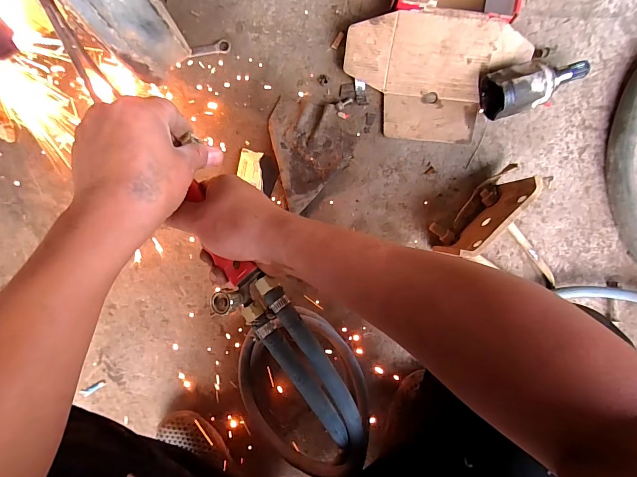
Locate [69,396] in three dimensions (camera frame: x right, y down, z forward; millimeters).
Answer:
(-180, 114, 253)

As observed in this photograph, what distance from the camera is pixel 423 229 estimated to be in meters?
0.603

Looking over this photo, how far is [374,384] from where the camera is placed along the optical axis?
60.7cm

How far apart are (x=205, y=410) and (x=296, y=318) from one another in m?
0.419

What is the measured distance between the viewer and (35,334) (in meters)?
0.218

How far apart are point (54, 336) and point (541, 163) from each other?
0.695 m

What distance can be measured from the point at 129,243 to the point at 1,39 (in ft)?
1.179

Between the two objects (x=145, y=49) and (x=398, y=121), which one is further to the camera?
(x=398, y=121)

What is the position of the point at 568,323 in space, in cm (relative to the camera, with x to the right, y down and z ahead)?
(13.7, 4.7, 19.1)

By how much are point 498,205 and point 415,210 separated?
128 millimetres

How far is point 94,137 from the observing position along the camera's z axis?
24.5 centimetres

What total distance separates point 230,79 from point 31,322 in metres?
0.499

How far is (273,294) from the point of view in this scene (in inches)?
12.39

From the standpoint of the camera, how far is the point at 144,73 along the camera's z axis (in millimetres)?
447

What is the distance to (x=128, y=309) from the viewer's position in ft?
2.008

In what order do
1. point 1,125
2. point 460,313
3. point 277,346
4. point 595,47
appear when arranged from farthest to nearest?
point 595,47
point 1,125
point 277,346
point 460,313

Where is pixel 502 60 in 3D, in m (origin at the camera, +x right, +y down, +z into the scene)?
(0.300, -0.292, 0.572)

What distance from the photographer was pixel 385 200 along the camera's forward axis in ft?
1.992

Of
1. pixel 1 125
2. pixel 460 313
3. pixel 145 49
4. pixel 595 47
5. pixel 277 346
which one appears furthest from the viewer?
pixel 595 47

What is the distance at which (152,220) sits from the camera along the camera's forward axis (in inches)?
10.10

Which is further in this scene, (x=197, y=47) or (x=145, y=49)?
(x=197, y=47)

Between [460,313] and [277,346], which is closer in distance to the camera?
[460,313]

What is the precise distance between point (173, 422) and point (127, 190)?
503 millimetres
